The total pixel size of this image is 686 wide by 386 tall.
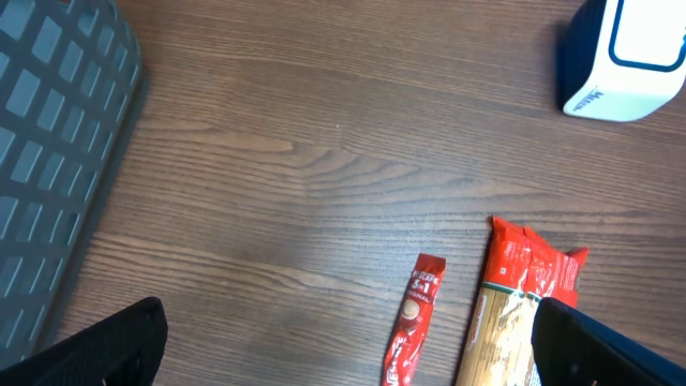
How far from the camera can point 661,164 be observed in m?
0.37

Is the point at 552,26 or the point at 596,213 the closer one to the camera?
the point at 596,213

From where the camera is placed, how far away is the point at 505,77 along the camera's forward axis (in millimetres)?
384

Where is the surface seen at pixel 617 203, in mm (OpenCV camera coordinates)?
(284, 9, 358)

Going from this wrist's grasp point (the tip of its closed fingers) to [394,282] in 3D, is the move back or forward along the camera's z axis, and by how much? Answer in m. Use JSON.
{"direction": "forward", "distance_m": 0.234}

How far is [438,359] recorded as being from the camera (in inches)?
12.47

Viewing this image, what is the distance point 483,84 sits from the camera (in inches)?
14.97

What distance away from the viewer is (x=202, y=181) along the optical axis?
1.118 ft

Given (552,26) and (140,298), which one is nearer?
(140,298)

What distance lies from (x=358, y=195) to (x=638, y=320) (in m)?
0.30

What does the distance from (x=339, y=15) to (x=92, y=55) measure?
9.68 inches

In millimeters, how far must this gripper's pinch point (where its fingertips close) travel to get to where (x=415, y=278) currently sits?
242

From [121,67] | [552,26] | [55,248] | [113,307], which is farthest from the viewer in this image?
[552,26]

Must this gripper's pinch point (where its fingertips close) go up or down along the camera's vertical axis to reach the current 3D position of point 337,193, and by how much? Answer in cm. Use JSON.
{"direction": "up", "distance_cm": 3.4}

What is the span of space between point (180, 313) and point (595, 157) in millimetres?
446

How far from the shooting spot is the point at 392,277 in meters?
0.33

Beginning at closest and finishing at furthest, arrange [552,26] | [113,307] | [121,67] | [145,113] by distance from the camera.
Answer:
1. [121,67]
2. [113,307]
3. [145,113]
4. [552,26]

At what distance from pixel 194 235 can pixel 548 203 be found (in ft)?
1.16

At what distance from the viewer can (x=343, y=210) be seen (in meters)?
0.34

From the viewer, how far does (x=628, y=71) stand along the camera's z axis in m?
0.32

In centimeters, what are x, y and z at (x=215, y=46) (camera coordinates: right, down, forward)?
(-13.9, -15.9, 37.3)

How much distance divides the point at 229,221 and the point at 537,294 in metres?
0.29

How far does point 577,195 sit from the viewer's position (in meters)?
0.36

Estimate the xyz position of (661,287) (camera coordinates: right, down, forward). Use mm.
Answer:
(314, 93, 342)

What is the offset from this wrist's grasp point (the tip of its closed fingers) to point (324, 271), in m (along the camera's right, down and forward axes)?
(-0.019, 0.040, 0.233)

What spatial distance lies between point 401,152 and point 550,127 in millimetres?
167

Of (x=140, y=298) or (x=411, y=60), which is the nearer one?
(x=140, y=298)
